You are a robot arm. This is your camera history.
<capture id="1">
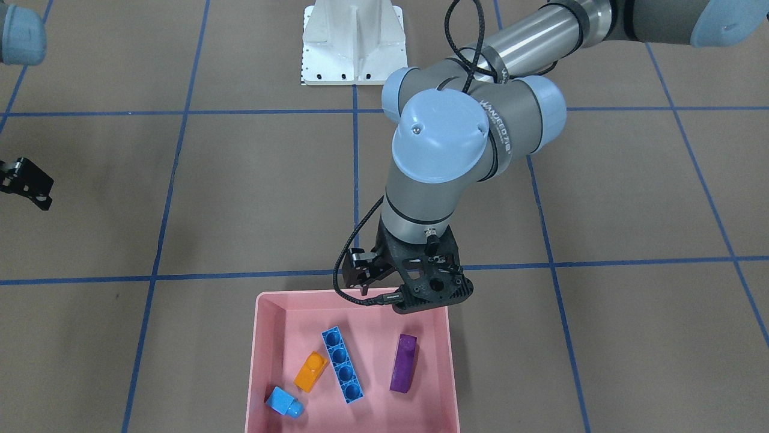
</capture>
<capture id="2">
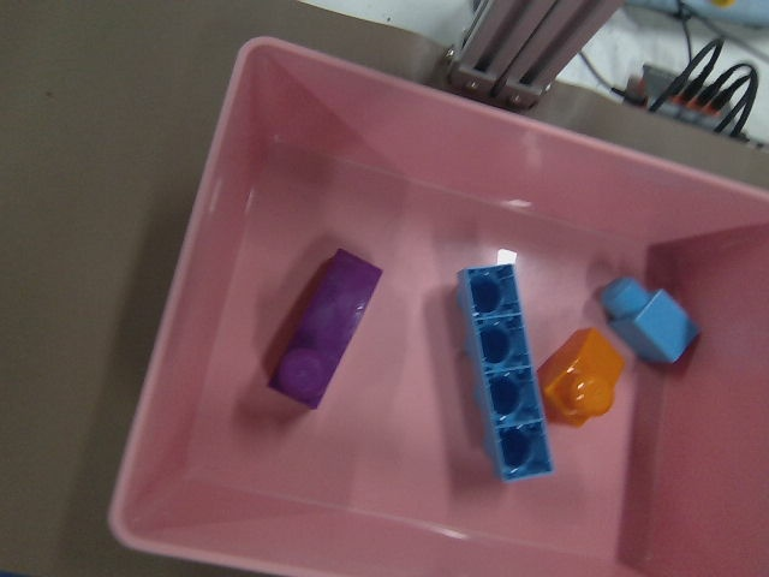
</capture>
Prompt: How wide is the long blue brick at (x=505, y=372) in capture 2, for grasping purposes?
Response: 3.4 cm

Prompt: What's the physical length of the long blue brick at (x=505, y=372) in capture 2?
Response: 12.9 cm

